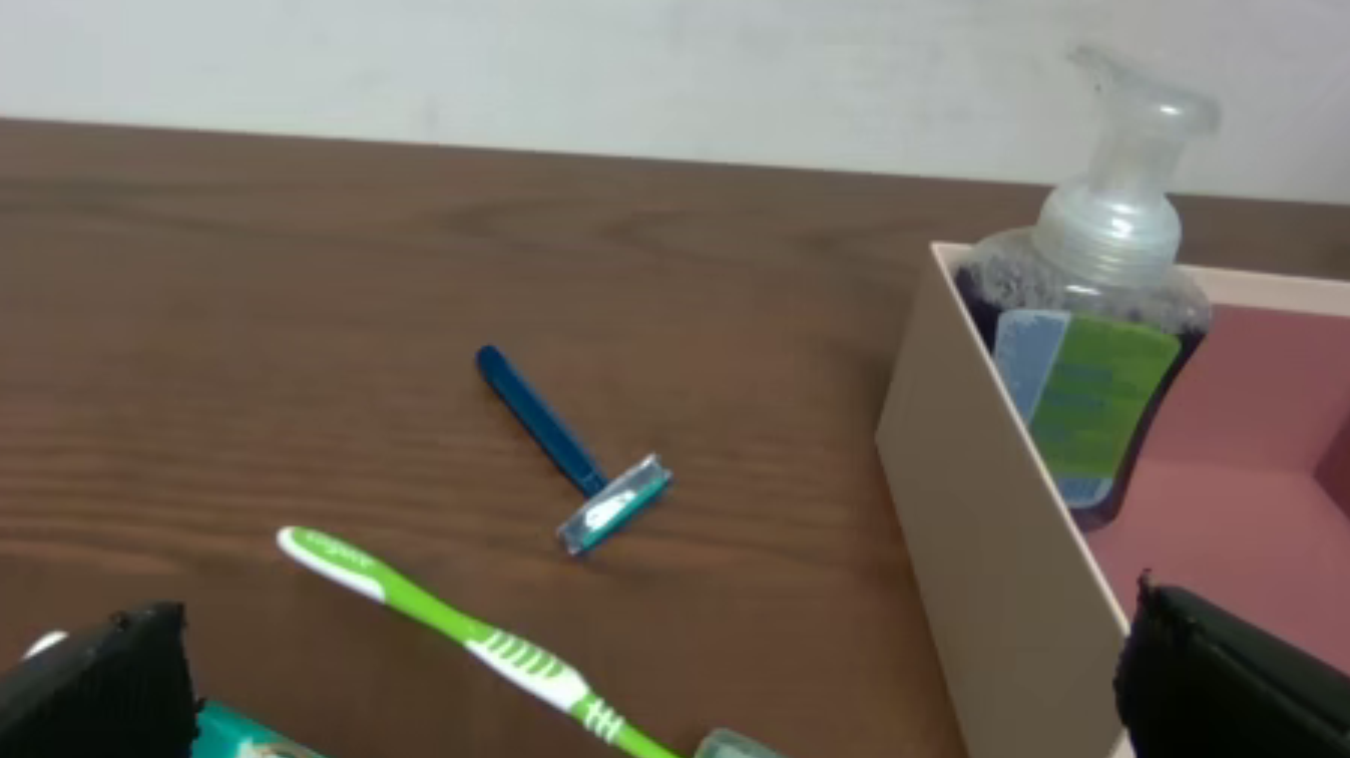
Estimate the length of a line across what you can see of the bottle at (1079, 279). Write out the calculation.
True size ~ 7.2 cm
Edges: (993, 236), (1200, 340)
Size in pixels = sqrt((1200 - 993)**2 + (340 - 236)**2) = 232 px
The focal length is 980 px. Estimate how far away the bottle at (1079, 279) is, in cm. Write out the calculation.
Depth = focal length * true size / size in pixels = 980 * 7.2 / 232 = 30.4 cm
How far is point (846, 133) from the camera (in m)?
0.623
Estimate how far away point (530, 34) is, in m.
0.575
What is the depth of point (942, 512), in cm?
31.4
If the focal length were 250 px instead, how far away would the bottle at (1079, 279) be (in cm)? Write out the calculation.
Depth = focal length * true size / size in pixels = 250 * 7.2 / 232 = 7.8 cm
